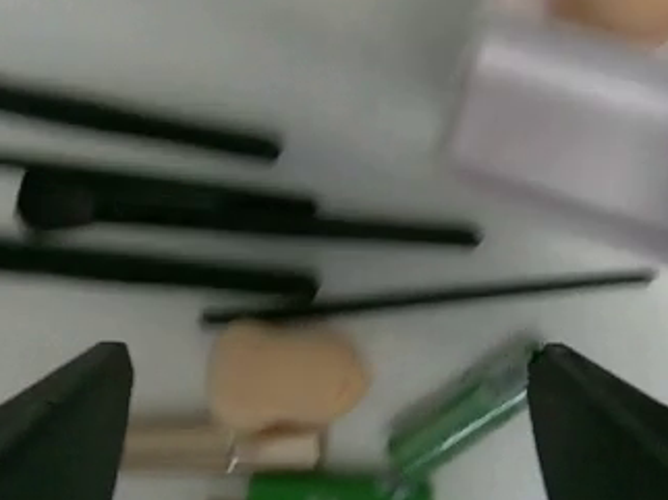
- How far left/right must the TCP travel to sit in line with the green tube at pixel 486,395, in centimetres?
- Right: 5.3 centimetres.
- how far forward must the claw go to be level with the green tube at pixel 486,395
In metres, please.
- 0.062 metres.
